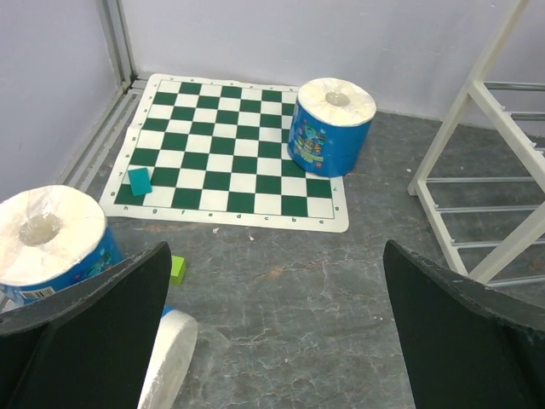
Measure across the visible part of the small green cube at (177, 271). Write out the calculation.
Real size ≈ 3.1 cm
Endpoints: (176, 284), (179, 257)
Size in pixels = √((179 - 176)² + (284 - 257)²) = 27 px
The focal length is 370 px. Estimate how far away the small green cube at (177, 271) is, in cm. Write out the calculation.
Distance = focal length × real size / size in pixels = 370 × 3.1 / 27 = 42.5 cm
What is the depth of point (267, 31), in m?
0.630
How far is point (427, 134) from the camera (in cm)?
66.0
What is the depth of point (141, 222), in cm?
47.2
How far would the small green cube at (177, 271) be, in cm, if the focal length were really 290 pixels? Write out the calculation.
Distance = focal length × real size / size in pixels = 290 × 3.1 / 27 = 33.3 cm
